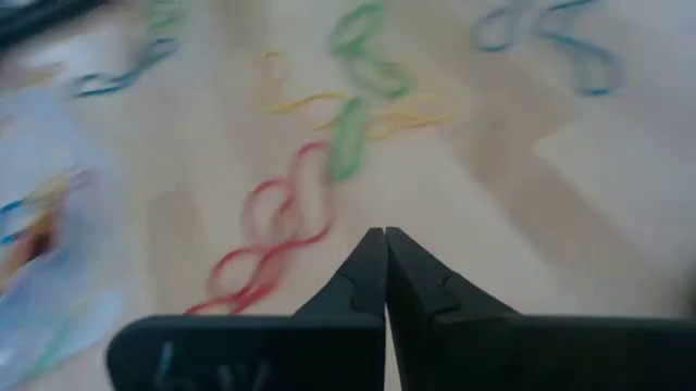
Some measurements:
In camera coordinates, the surface at x=665, y=213 has a depth of twenty centimetres.
Looking through the camera, the surface at x=225, y=172 is about twenty-nine centimetres away.
Seen from the camera, the surface at x=468, y=92 lies at a depth of twenty-eight centimetres.
Along the camera's viewing axis, the surface at x=125, y=246 is twenty-seven centimetres out.
